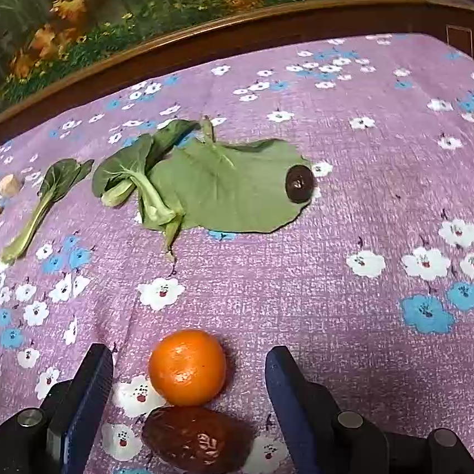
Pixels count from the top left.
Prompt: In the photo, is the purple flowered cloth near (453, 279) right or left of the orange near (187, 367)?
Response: right

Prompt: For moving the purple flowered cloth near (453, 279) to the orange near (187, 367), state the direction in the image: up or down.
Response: down

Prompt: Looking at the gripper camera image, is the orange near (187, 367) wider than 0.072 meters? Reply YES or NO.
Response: NO.

